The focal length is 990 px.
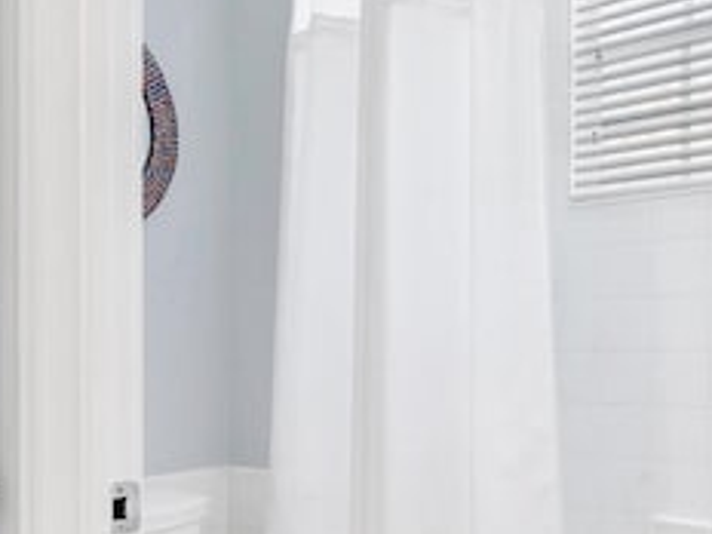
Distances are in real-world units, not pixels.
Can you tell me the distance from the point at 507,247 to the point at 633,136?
2.12 feet

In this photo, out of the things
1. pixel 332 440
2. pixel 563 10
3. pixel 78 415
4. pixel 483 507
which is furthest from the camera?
pixel 563 10

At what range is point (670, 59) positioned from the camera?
2.22 m

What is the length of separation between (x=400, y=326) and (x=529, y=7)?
0.63 m

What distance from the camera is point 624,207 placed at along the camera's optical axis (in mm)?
2262

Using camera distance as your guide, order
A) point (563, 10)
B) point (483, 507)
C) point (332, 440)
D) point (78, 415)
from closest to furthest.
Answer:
point (78, 415), point (483, 507), point (332, 440), point (563, 10)

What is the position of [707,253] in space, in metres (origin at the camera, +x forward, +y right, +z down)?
(2.13, 0.76, -0.02)

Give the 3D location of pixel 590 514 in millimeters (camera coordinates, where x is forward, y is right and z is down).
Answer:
(2229, 546, 577)

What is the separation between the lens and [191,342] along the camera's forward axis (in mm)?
2270

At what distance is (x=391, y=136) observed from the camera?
6.23 feet

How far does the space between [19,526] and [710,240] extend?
1.64 m

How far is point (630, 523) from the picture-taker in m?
2.17

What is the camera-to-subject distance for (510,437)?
1.72 meters

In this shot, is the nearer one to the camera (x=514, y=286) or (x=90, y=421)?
(x=90, y=421)

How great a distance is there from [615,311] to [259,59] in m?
1.02

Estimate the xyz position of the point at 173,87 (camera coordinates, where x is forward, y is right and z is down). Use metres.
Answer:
(2.31, -0.41, -0.39)

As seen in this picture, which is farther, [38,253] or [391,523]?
[391,523]

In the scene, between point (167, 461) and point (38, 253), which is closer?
point (38, 253)

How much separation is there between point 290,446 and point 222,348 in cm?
41

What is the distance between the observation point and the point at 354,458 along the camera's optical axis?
6.21 feet

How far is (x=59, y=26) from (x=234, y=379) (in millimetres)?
1471

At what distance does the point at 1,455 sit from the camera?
0.95m

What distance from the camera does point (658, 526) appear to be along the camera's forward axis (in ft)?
6.95
